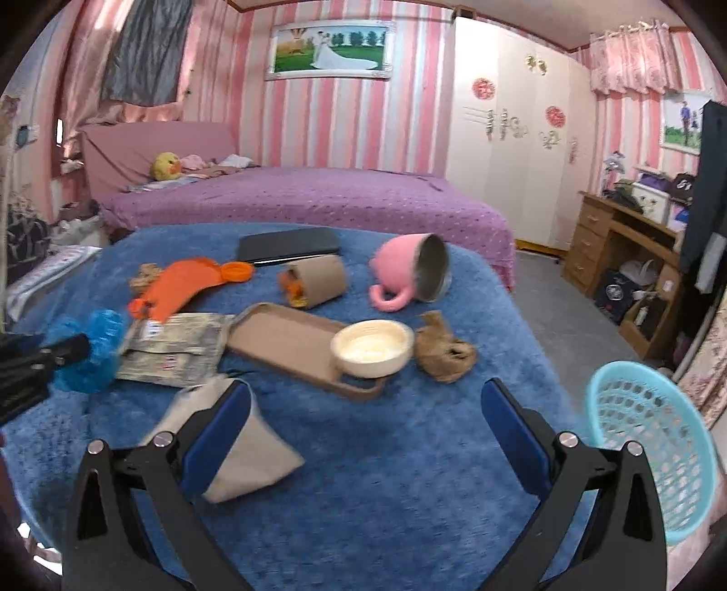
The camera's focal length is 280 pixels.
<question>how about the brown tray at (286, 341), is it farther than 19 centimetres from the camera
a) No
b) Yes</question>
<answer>b)</answer>
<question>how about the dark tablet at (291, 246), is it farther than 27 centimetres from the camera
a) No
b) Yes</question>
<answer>b)</answer>
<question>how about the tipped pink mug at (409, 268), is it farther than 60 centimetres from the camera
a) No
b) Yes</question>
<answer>a)</answer>
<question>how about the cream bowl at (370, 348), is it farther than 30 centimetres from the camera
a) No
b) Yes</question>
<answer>a)</answer>
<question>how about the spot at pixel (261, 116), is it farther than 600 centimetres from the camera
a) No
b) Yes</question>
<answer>a)</answer>
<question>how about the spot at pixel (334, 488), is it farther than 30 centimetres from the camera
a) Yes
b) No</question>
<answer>b)</answer>
